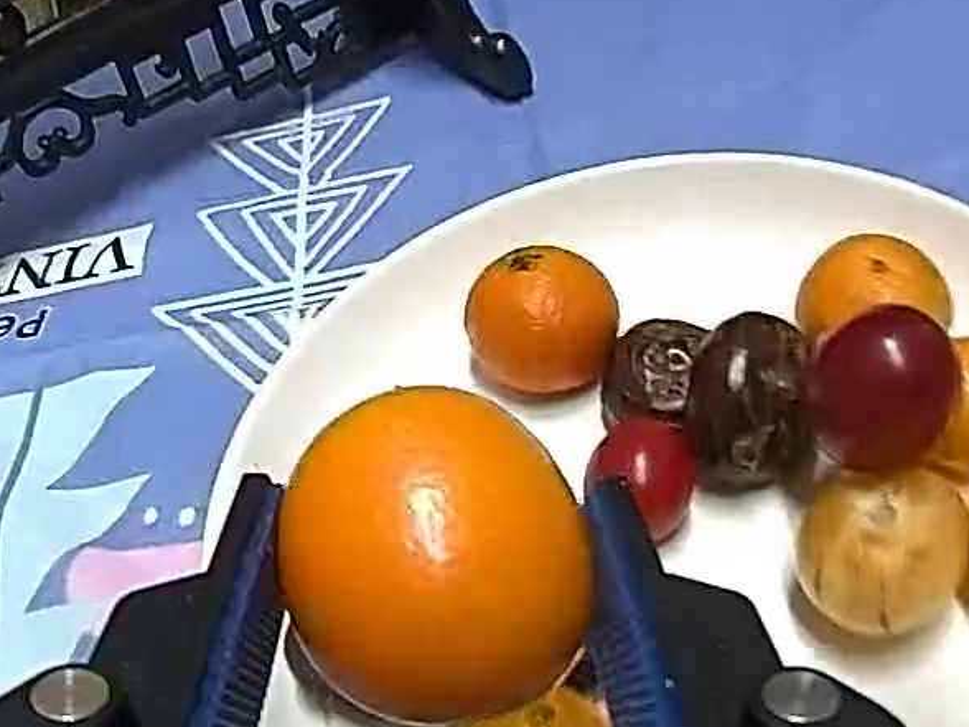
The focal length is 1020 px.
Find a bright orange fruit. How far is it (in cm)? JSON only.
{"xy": [435, 554], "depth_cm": 9.8}
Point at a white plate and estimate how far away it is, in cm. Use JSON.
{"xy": [775, 201], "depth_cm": 31.5}
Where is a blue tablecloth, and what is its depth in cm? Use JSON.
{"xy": [940, 28], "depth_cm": 41.2}
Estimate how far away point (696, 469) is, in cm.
25.0
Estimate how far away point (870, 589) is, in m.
0.200
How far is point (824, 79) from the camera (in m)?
0.405
